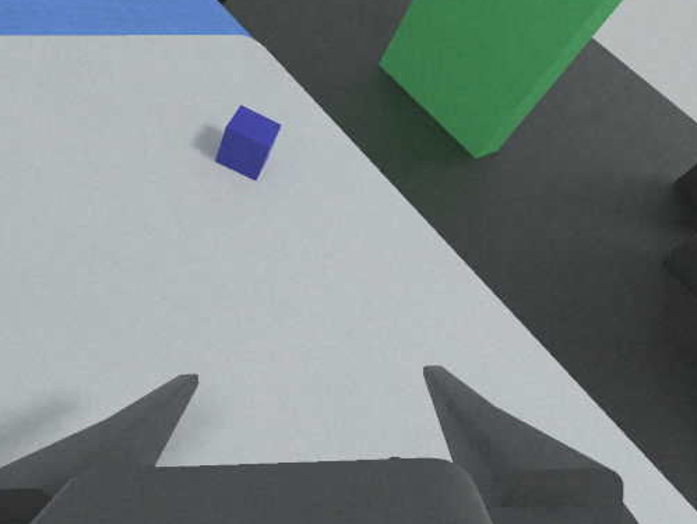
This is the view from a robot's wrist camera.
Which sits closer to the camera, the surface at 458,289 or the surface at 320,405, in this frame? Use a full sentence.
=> Comparing how far the surface at 458,289 and the surface at 320,405 are from the camera, the nearer is the surface at 320,405.
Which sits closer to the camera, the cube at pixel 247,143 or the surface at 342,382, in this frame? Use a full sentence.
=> Comparing how far the cube at pixel 247,143 and the surface at 342,382 are from the camera, the nearer is the surface at 342,382.
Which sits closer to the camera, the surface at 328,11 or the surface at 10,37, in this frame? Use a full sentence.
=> Comparing how far the surface at 328,11 and the surface at 10,37 are from the camera, the nearer is the surface at 10,37.
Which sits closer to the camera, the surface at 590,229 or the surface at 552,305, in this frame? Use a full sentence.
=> Comparing how far the surface at 590,229 and the surface at 552,305 are from the camera, the nearer is the surface at 552,305.
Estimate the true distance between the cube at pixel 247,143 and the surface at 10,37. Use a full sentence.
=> The distance from the cube at pixel 247,143 to the surface at 10,37 is 5.8 in.
